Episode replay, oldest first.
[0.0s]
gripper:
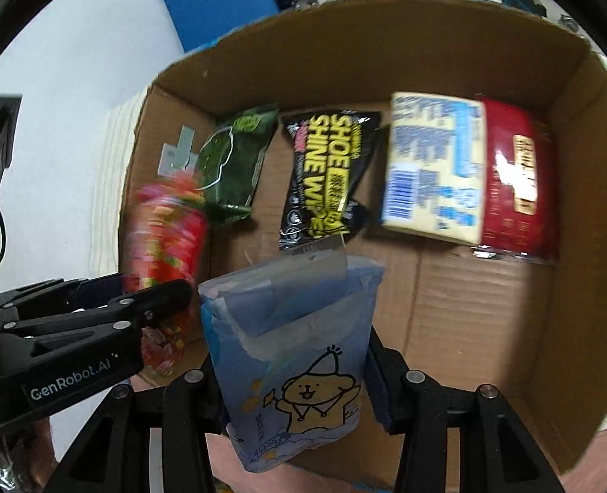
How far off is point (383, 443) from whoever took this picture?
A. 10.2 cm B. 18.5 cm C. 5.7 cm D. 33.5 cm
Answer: B.
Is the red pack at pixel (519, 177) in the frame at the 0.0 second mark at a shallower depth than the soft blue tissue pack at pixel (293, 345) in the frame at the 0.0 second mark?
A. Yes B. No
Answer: B.
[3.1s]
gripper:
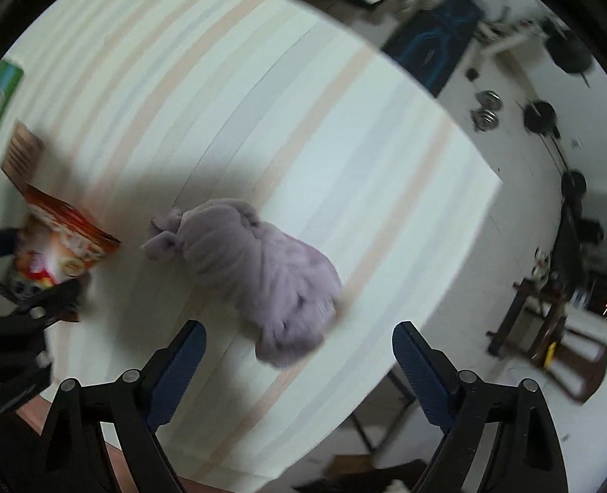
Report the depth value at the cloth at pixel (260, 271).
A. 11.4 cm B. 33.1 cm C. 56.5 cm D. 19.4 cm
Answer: A.
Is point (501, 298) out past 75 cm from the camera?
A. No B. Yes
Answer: B.
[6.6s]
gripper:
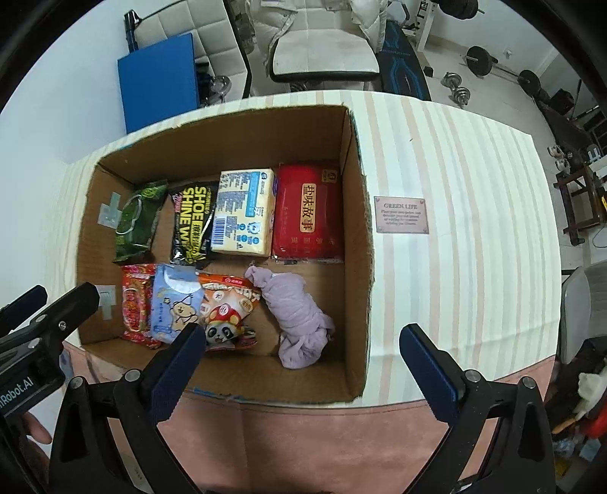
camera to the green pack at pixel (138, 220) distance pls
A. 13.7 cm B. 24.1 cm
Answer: B.
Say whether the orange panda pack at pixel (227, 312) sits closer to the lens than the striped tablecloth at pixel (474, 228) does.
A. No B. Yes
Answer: B.
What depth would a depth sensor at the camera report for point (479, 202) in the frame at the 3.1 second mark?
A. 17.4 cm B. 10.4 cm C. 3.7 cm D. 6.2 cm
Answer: A.
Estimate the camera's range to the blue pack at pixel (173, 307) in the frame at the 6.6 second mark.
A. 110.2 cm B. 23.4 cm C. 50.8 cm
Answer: B.
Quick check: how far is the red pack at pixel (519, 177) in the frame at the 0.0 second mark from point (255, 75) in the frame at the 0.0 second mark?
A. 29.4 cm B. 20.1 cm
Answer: B.
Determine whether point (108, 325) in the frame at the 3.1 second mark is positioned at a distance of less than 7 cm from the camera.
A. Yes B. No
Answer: B.
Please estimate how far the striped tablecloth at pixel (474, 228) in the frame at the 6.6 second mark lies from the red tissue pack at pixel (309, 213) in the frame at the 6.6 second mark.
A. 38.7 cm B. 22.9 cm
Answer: B.
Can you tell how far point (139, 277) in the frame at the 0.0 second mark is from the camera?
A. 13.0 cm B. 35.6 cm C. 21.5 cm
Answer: A.
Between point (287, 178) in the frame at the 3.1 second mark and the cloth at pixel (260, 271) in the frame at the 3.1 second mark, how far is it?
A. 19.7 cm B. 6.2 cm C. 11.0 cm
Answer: B.
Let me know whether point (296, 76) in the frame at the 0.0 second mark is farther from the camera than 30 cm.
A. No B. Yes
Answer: A.
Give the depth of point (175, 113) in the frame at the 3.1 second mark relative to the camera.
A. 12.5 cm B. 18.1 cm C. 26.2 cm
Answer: A.
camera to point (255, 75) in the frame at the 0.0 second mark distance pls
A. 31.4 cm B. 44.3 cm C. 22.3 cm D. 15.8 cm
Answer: D.
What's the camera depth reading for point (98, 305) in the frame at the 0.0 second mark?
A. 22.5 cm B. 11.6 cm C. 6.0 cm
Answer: B.
